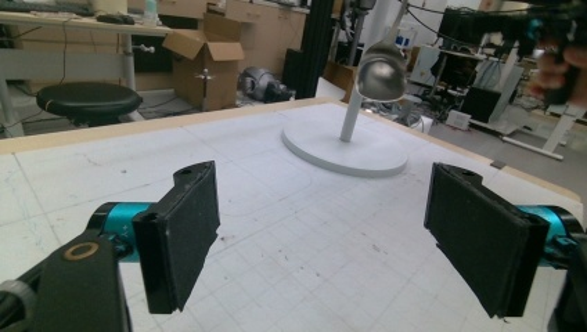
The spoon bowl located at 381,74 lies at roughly 15.9 inches from the camera.
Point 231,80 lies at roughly 91.3 inches from the camera.
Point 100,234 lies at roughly 2.9 inches from the camera.
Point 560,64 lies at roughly 13.3 inches from the camera.
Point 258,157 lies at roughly 16.5 inches from the camera.
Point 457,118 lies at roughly 123.0 inches from the camera.
